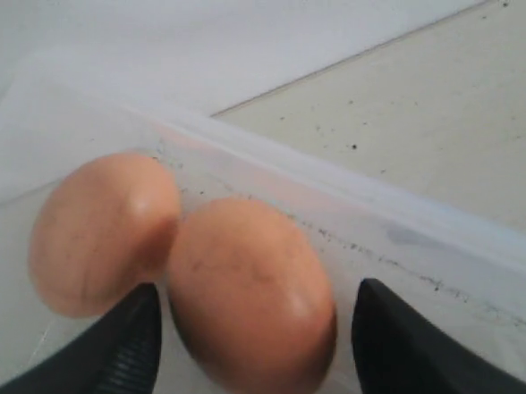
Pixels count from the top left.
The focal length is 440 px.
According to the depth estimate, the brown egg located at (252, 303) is 10.0 cm from the camera.
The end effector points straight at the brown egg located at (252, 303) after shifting 0.1 cm to the left and 1.4 cm up.
